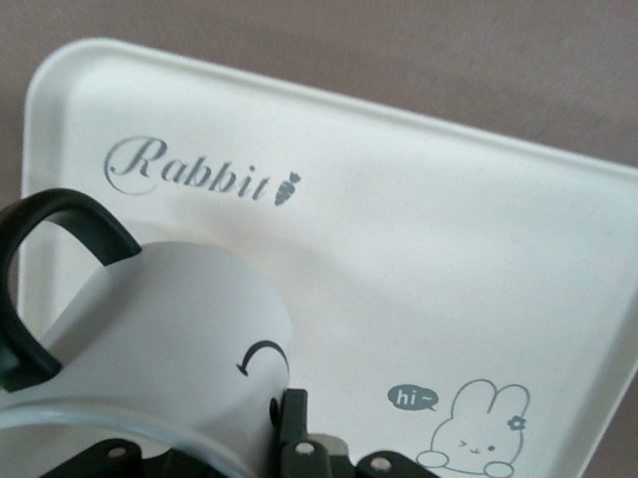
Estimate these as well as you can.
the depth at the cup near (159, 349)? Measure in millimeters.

117 millimeters

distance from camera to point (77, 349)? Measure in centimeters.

11.5 centimeters

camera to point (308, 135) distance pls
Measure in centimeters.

20.4 centimeters

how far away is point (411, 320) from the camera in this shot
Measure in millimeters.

232 millimeters

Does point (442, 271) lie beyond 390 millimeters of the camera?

no

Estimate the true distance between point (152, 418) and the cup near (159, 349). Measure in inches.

0.9 inches

